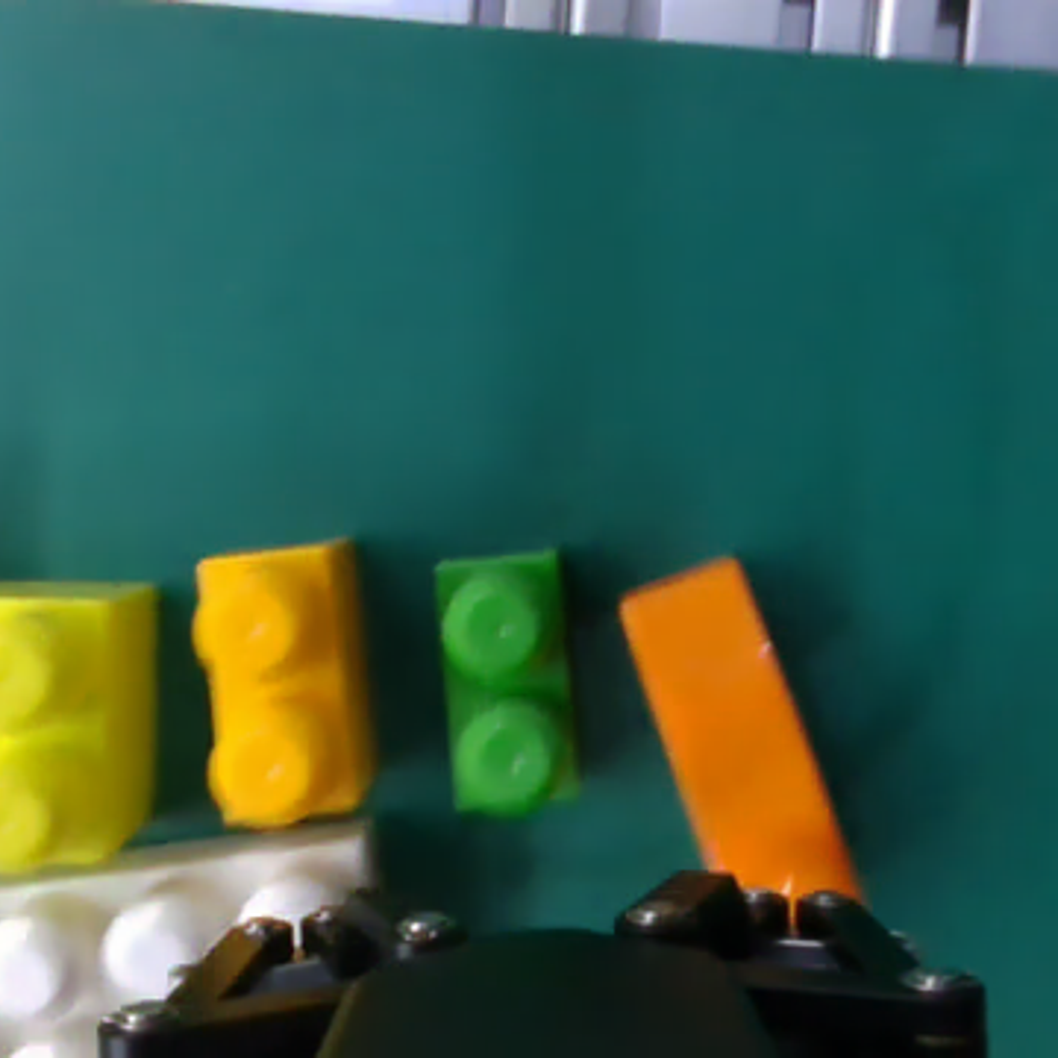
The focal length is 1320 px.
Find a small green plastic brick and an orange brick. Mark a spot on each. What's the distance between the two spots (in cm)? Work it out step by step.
Small green plastic brick: pixel (501, 592), depth ≈ 31.9 cm
Orange brick: pixel (750, 780), depth ≈ 32.2 cm
Difference across the image ≈ 7.6 cm
Depth difference = 32.2 - 31.9 = 0.3 cm
Total distance = sqrt(difference across the image^2 + depth difference^2) = sqrt(7.6^2 + 0.3^2) = 7.6 cm
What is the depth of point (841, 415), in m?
0.353
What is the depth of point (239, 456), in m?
0.353
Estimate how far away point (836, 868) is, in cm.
31.8
